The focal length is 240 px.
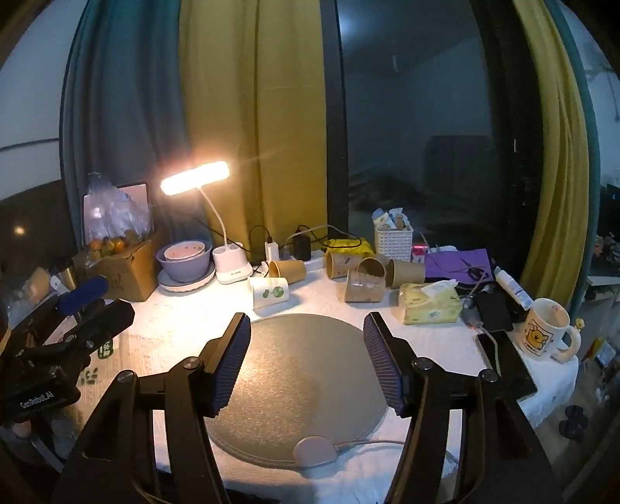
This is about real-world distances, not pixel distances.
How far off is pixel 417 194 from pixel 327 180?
14.29 inches

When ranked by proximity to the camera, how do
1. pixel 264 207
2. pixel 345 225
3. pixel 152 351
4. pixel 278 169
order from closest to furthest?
1. pixel 152 351
2. pixel 278 169
3. pixel 264 207
4. pixel 345 225

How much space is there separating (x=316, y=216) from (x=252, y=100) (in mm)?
370

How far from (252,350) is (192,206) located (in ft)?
1.458

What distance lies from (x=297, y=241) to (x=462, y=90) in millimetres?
895

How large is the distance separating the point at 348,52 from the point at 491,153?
0.750 m

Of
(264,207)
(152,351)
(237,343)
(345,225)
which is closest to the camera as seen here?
(237,343)

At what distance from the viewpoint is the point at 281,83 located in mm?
473

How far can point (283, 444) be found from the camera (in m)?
0.225

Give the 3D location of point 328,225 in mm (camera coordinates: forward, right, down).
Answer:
(668, 59, -78)

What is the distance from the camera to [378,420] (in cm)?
24.7

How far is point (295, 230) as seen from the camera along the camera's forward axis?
67.5 cm

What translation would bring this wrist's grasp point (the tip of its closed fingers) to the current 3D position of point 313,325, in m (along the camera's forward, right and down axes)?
(0.319, 0.011, 0.102)

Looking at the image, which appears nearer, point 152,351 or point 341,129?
point 152,351

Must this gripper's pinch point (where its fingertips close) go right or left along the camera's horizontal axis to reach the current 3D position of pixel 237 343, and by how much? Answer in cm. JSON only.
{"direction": "left", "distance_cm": 3.2}

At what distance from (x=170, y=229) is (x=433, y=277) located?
77.7cm

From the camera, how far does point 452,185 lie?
2.594 feet

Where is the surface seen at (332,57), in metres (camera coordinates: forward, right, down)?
(0.522, 0.075, -0.575)

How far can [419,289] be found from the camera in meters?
0.427

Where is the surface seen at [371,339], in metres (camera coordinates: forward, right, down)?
(0.106, 0.031, 0.041)

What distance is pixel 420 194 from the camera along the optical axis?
776 millimetres

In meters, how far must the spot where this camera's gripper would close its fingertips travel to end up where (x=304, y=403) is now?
0.232

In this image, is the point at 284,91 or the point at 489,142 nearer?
the point at 284,91

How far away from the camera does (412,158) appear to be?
0.714 metres

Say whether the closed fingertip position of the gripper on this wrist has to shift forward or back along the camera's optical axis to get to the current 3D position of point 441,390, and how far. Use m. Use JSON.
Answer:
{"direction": "back", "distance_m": 0.071}

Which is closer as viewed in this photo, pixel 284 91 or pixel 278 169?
pixel 284 91

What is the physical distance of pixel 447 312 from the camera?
38.9 cm
